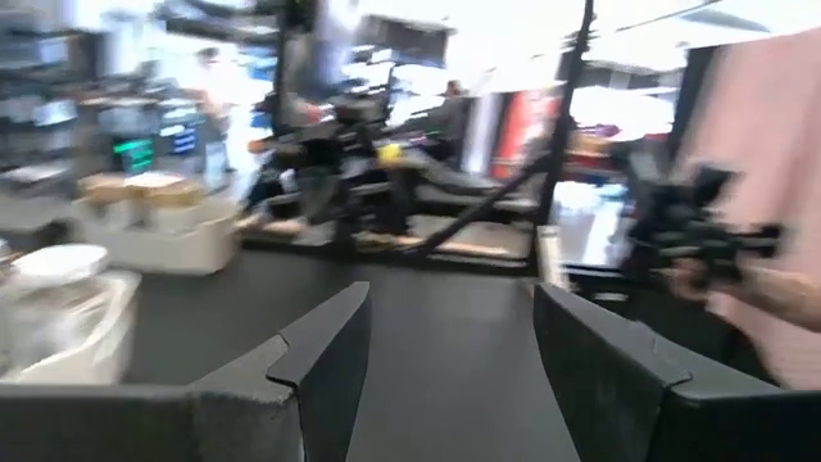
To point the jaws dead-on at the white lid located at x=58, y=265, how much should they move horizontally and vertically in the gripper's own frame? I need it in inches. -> left by 10.7 inches, down by 2.7 inches
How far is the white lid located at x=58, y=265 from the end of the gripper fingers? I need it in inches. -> about 13.1 inches
